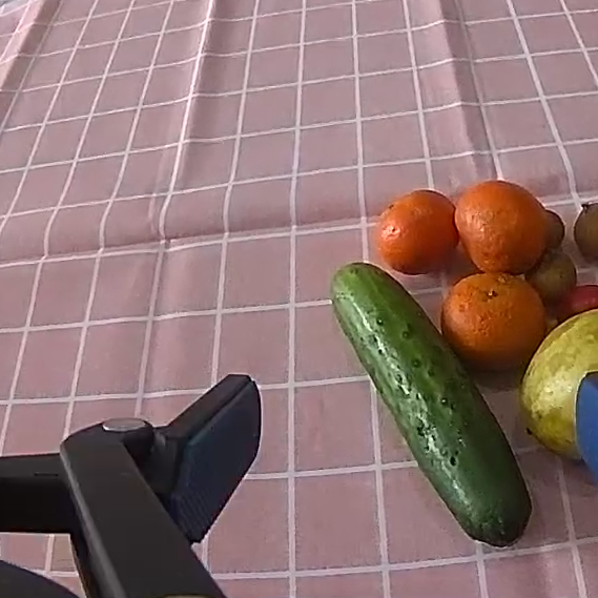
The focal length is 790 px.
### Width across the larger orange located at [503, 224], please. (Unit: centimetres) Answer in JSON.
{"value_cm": 4.2}

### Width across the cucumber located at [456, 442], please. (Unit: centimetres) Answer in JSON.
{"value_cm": 3.6}

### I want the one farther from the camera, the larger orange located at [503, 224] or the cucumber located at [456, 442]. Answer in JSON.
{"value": "larger orange"}

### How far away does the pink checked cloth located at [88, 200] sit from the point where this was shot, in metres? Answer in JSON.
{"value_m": 0.462}

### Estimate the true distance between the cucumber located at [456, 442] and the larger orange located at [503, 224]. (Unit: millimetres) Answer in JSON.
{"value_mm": 103}

